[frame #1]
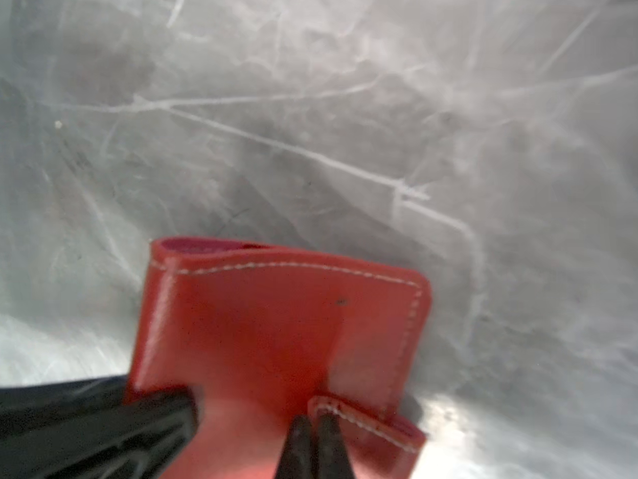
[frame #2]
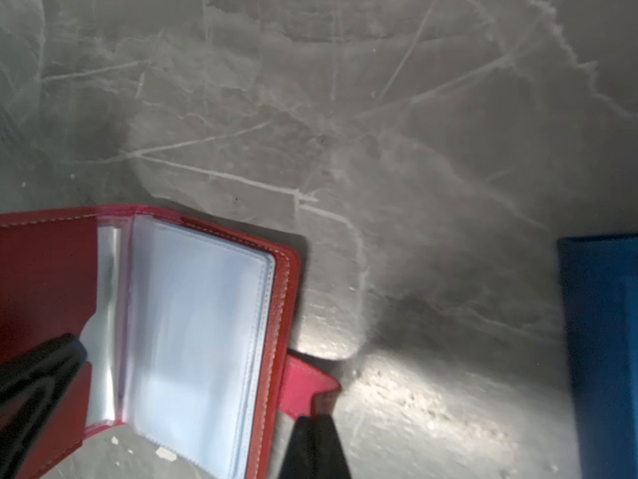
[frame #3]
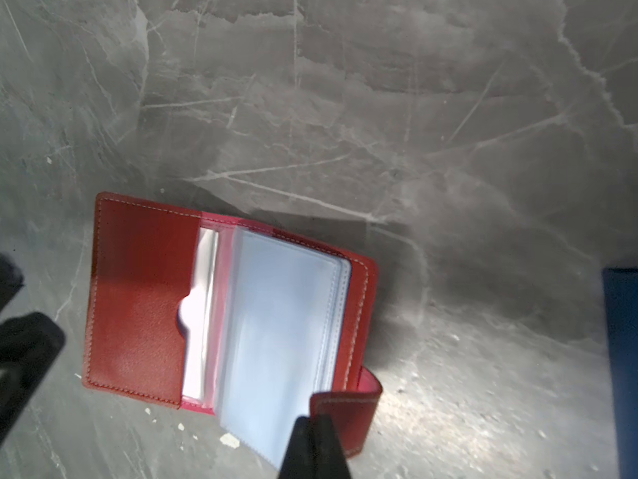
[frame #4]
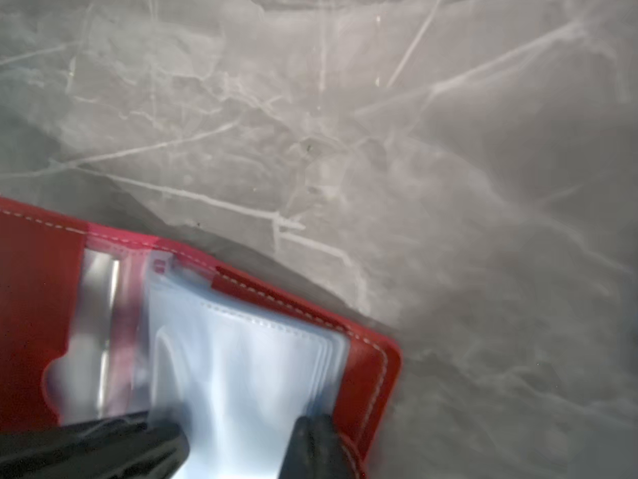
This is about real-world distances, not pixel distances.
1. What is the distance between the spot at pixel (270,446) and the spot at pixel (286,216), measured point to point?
Roughly 6.3 cm
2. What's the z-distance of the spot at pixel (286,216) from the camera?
Roughly 9.5 cm
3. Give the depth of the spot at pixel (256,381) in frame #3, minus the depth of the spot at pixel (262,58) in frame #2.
2.2 cm
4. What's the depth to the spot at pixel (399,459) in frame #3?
Roughly 15.5 cm
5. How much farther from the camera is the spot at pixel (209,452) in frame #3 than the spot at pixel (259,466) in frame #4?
9.3 cm
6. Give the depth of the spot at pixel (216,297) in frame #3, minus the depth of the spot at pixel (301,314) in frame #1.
7.2 cm
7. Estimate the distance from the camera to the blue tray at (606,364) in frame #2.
Roughly 9.3 cm
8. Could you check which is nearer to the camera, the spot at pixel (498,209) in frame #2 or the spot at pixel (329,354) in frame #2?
The spot at pixel (498,209) in frame #2
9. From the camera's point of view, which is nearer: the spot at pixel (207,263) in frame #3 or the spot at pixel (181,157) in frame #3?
The spot at pixel (207,263) in frame #3
